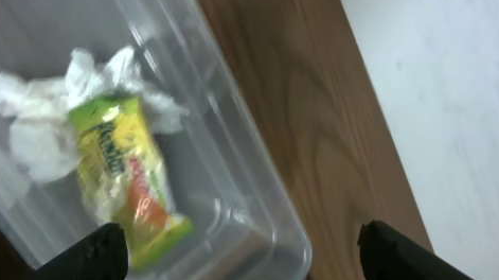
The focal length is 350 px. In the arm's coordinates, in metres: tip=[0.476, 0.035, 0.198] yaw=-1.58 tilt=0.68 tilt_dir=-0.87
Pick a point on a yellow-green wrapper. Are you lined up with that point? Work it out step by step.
Yellow-green wrapper: at (122, 176)
Where the gripper would land if lowered straight down: (112, 159)
Gap right in the picture ≈ 0.007 m
Gap up in the picture ≈ -0.013 m
Picture right, in the arm's axes = (cos(yaw), sin(yaw)) = (cos(-1.58), sin(-1.58)) = (-0.009, -1.000)
Picture up, in the arm's axes = (-sin(yaw), cos(yaw)) = (1.000, -0.009)
Move = gap right × picture right + gap up × picture up = 0.007 × (-0.009, -1.000) + (-0.013) × (1.000, -0.009) = (-0.013, -0.007) m
Target = tip + move = (0.476, 0.035) + (-0.013, -0.007) = (0.463, 0.028) m
Length of the move = √((-0.013)² + (-0.007)²) = 0.015 m
Lined up (within 0.02 m)? 0.015 < 0.02, so yes
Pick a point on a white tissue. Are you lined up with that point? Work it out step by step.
White tissue: at (37, 118)
Where the gripper would land if lowered straight down: (112, 159)
Gap right in the picture ≈ -0.045 m
Gap up in the picture ≈ 0.029 m
Picture right, in the arm's axes = (cos(yaw), sin(yaw)) = (cos(-1.58), sin(-1.58)) = (-0.009, -1.000)
Picture up, in the arm's axes = (-sin(yaw), cos(yaw)) = (1.000, -0.009)
Move = gap right × picture right + gap up × picture up = -0.045 × (-0.009, -1.000) + 0.029 × (1.000, -0.009) = (0.029, 0.045) m
Target = tip + move = (0.476, 0.035) + (0.029, 0.045) = (0.505, 0.080) m
Length of the move = √(0.029² + 0.045²) = 0.054 m
Lined up (within 0.02 m)? 0.054 ≥ 0.02, so no
